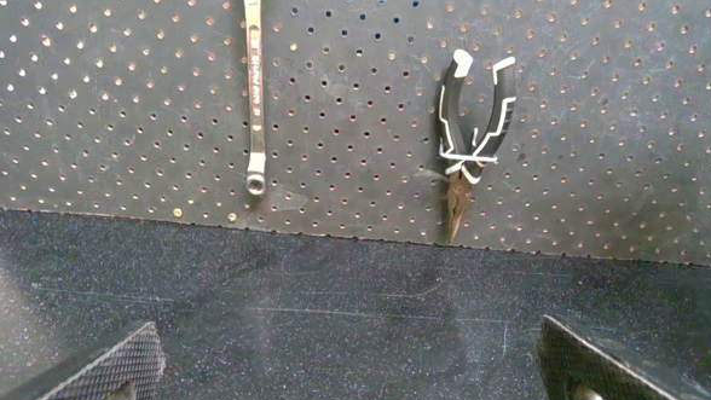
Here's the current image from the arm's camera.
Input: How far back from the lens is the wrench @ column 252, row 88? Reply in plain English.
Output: Relative to the camera, the wrench @ column 252, row 88 sits at a depth of 0.308 m.
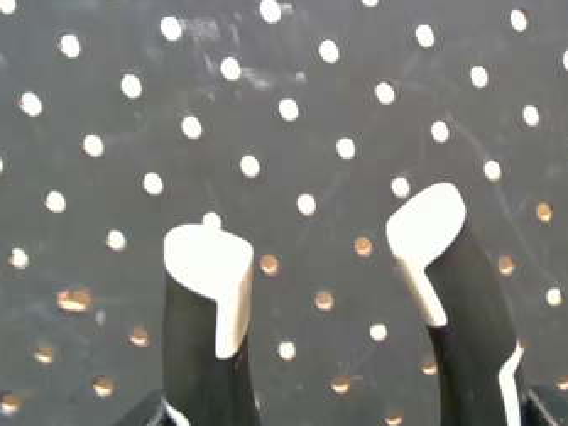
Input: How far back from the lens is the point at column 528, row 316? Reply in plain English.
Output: Relative to the camera, the point at column 528, row 316 sits at a depth of 0.151 m.
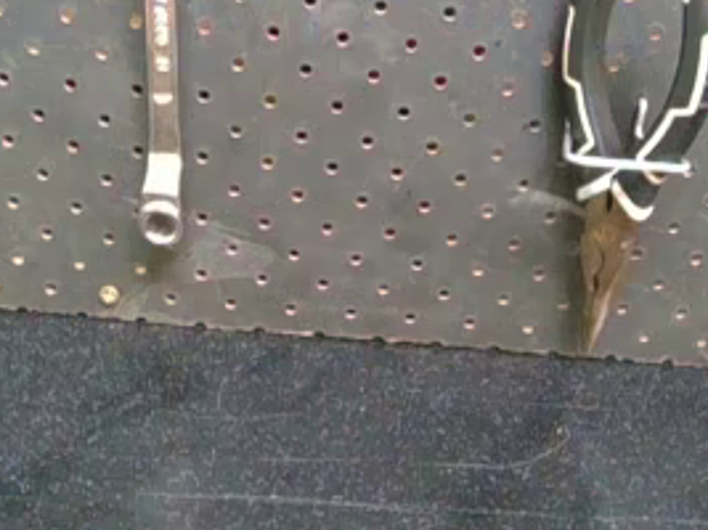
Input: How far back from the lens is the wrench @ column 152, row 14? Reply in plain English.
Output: Relative to the camera, the wrench @ column 152, row 14 sits at a depth of 0.310 m.
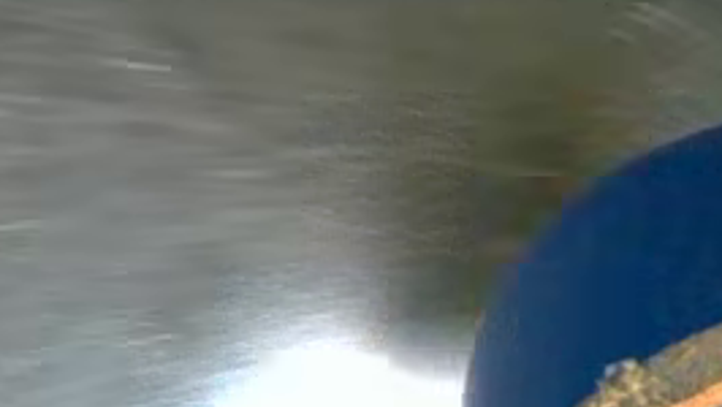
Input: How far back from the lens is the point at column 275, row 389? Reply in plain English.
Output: Relative to the camera, the point at column 275, row 389 sits at a depth of 0.186 m.
